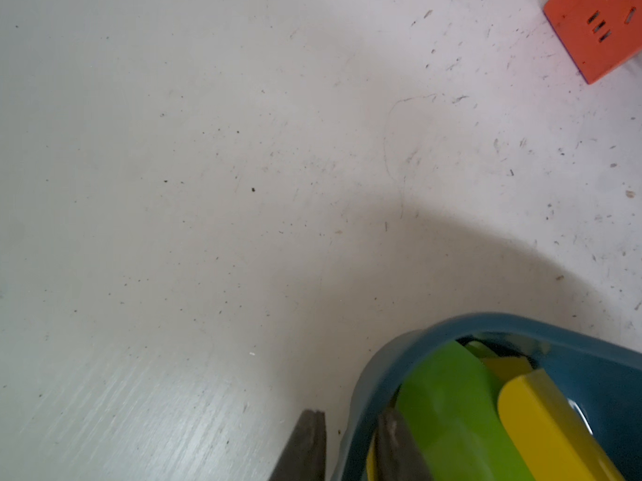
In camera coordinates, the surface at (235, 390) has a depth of 150 millimeters.
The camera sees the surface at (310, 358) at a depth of 155 millimeters.
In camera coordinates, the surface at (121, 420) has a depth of 145 millimeters.
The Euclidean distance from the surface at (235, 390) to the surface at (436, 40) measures 217 millimeters.
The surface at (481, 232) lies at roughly 170 millimeters from the camera.
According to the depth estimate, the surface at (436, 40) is 189 millimeters from the camera.
